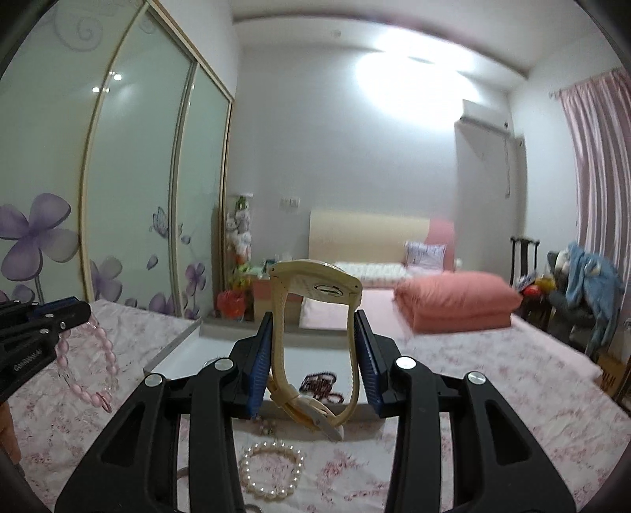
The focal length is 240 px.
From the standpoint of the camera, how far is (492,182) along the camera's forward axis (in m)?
2.18

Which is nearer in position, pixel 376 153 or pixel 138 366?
pixel 138 366

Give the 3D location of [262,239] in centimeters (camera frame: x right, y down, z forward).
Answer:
(-50.4, -16.6, 231.0)

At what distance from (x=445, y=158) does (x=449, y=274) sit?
1.54 metres

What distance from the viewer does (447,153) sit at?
7.080ft

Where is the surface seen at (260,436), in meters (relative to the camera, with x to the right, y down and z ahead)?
(-0.060, 0.198, 0.209)

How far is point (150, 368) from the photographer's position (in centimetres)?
25.6

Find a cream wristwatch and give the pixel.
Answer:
(316,312)

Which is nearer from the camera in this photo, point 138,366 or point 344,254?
point 138,366

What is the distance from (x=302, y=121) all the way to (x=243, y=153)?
66.9 centimetres

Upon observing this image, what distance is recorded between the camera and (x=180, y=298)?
5.107ft

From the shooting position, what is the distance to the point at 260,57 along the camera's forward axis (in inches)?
80.41

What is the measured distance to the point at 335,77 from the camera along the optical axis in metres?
2.07

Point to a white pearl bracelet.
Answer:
(272,470)

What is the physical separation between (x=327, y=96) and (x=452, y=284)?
2.11 metres

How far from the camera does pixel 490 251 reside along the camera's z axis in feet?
7.46

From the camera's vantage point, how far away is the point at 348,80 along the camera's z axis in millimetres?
2072

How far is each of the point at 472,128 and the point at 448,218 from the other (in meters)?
1.19

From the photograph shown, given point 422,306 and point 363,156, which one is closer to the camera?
point 422,306
